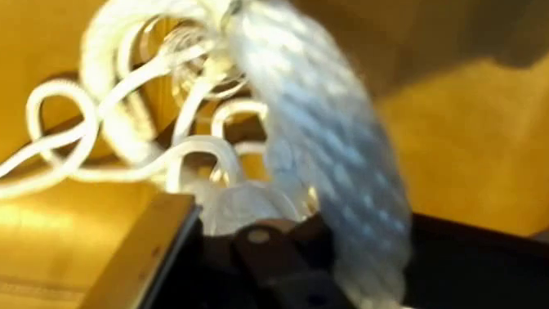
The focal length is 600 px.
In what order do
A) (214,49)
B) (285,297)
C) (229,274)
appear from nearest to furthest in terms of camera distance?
(285,297) < (229,274) < (214,49)

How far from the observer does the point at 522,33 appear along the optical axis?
0.261 m

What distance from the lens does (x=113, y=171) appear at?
1.052 feet

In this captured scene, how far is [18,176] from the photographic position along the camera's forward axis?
1.078 feet

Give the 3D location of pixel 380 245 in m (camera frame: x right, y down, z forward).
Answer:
(0.023, 0.020, 0.132)

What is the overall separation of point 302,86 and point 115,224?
23.9cm

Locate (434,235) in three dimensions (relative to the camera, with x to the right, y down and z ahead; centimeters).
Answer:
(3.5, 1.8, 13.4)

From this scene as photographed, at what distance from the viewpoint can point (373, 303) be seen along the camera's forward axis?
13.4 cm

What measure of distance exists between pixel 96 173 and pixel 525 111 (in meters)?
0.218

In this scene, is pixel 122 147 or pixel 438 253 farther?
pixel 122 147

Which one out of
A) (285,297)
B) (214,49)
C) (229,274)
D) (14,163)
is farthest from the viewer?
(14,163)

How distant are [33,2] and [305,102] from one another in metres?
0.197

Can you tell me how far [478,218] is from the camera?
0.309 meters

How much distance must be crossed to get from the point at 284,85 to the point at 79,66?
0.626 feet

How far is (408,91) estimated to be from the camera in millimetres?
282

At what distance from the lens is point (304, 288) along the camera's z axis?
10.1 cm

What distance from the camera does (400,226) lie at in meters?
0.134

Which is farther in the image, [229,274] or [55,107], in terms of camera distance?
[55,107]

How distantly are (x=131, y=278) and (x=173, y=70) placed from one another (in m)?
0.191

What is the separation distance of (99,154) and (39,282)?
99 mm

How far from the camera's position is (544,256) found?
0.126 meters

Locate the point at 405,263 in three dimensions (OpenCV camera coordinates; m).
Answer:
(0.029, 0.024, 0.135)
